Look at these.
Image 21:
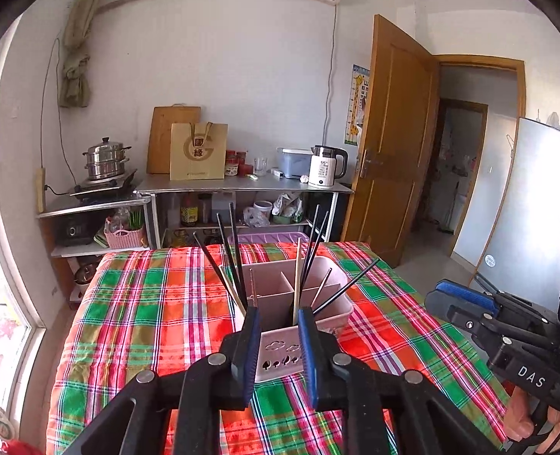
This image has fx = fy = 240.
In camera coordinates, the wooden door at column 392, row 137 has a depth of 134.1 cm.
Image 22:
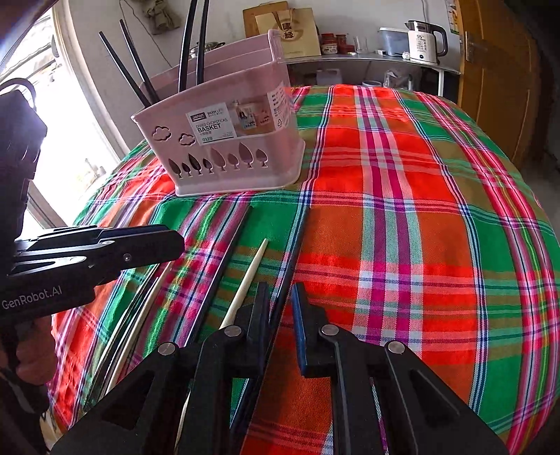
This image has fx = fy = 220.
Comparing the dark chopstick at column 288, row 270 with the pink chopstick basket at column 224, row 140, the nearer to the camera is the dark chopstick.
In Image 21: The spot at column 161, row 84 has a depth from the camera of 115.7 cm.
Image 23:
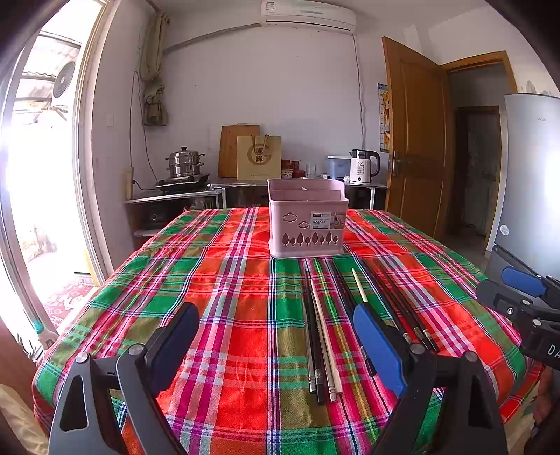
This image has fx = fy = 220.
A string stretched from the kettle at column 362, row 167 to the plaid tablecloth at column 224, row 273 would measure 124.9 cm.
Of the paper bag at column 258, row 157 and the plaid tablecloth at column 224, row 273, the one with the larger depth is the paper bag.
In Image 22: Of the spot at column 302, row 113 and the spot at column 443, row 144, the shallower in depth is the spot at column 443, row 144.
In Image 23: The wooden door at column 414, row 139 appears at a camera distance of 121.0 cm.
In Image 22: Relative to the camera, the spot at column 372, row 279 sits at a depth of 12.0 cm.
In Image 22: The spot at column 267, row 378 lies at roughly 9.8 cm from the camera.
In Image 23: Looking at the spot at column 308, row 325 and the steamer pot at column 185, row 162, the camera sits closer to the spot at column 308, row 325.
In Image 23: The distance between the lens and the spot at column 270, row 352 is 20.6 cm.
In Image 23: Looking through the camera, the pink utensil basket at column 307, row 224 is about 38.5 cm away.
